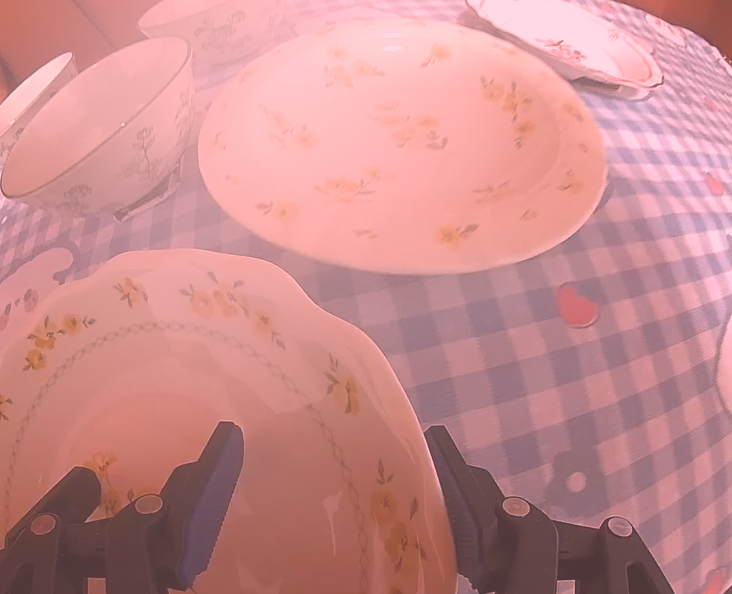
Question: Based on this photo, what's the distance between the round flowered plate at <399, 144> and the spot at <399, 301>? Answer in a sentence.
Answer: The direct distance between the round flowered plate at <399, 144> and the spot at <399, 301> works out to 8.8cm.

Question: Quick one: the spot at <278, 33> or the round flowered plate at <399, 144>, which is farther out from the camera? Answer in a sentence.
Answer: Between the round flowered plate at <399, 144> and the spot at <278, 33>, the one lying at greater depth is the spot at <278, 33>.

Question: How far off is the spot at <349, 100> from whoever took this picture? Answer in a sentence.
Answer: From the viewpoint of this photo, the spot at <349, 100> is 20.2cm away.

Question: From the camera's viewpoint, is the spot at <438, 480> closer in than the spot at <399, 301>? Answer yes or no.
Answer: Yes.

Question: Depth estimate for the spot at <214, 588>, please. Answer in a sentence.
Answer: The distance from the camera to the spot at <214, 588> is 9.5cm.

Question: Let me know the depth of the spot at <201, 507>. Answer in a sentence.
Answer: The spot at <201, 507> is at a depth of 6.8cm.

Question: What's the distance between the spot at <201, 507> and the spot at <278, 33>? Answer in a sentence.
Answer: distance from the spot at <201, 507> to the spot at <278, 33> is roughly 35.7cm

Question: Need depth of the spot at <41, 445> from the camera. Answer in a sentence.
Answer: In this image, the depth of the spot at <41, 445> is roughly 11.3cm.

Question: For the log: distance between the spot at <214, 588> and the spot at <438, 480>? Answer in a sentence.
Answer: From the spot at <214, 588> to the spot at <438, 480> it is 9.3cm.

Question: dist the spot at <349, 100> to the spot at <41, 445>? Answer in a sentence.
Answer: From the spot at <349, 100> to the spot at <41, 445> it is 24.7cm.

